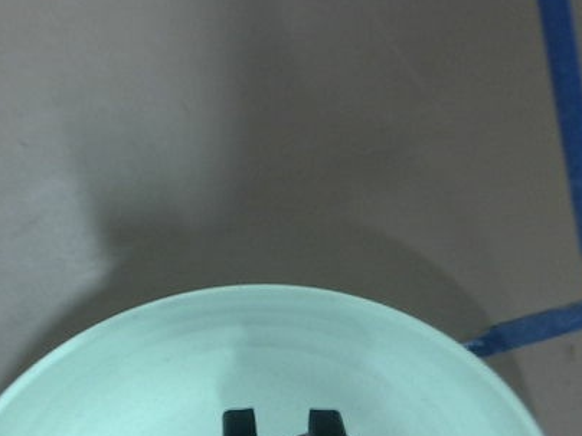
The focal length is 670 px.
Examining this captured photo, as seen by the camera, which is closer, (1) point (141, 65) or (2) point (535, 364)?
(1) point (141, 65)

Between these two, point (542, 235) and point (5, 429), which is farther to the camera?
point (542, 235)

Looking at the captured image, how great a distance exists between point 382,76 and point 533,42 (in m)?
0.048

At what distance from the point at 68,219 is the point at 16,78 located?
0.045 m

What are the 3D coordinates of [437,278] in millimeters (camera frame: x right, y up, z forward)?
(47, -20, 222)

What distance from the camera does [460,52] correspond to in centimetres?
20.9

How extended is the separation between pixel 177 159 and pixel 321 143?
0.045 meters

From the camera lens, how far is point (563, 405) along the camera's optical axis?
23.7 cm

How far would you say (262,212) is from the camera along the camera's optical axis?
0.209 metres

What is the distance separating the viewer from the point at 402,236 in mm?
217

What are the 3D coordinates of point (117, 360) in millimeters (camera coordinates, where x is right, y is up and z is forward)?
(-52, -43, 198)

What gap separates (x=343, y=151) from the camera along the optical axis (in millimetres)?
209

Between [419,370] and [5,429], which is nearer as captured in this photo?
[5,429]

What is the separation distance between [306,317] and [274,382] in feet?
0.092

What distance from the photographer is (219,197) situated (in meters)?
0.206

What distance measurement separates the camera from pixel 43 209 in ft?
0.650

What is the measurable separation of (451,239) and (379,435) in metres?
0.068

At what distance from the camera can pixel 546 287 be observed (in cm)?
22.8

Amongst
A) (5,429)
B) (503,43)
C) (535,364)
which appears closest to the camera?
(5,429)

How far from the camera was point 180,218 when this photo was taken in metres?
0.205

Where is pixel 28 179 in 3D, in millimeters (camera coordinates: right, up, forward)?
(-79, 12, 196)

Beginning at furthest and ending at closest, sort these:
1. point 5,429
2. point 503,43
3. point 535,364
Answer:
point 535,364, point 503,43, point 5,429

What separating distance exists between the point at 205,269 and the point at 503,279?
0.319ft
